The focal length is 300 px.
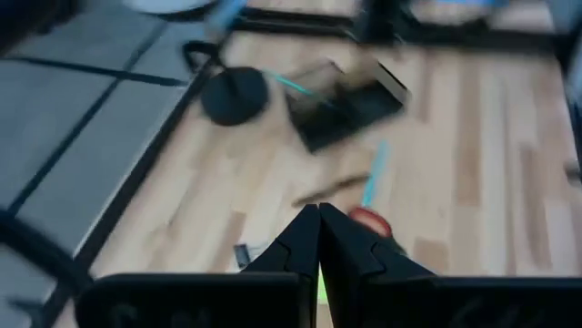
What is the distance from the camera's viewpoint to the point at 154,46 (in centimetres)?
230.6

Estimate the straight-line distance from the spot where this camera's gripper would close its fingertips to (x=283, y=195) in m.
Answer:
0.401

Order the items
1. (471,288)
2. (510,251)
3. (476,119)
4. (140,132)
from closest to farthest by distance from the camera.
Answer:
(471,288), (510,251), (476,119), (140,132)

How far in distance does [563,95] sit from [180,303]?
74.8cm

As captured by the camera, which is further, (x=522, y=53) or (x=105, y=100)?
(x=105, y=100)

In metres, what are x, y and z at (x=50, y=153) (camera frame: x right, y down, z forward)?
(-1.524, -0.084, 1.829)

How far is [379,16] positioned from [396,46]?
7.6cm

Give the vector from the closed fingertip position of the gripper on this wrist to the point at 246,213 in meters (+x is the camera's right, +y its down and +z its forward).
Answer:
(-0.088, 0.060, 0.389)

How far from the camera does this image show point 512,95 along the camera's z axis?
22.12 inches

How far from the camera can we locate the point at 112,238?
19.86 inches

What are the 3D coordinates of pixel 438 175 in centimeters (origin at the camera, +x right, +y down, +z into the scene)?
(24.4, 1.4, 49.1)

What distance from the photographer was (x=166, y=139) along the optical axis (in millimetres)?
605

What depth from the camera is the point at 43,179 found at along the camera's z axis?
5.664 feet

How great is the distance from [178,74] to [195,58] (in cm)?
153.4

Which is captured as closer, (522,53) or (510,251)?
(510,251)

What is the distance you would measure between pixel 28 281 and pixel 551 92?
2.158 m

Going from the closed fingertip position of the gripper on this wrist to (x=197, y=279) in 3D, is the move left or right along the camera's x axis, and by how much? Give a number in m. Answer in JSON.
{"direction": "left", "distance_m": 0.022}

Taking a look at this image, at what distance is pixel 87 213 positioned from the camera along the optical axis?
1571mm

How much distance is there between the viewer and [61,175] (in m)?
1.727

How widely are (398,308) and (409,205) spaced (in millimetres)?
462

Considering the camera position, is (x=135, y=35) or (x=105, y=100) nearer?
(x=105, y=100)

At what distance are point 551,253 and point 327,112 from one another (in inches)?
15.76

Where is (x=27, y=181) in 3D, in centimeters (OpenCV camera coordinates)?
(-157.6, 8.8, 173.1)

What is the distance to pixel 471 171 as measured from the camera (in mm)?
488

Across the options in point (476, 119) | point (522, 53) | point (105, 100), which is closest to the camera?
point (476, 119)

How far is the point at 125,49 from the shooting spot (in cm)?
232.7

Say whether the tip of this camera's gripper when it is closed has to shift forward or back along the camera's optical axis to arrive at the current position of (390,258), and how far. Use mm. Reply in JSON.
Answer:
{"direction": "back", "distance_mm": 44}
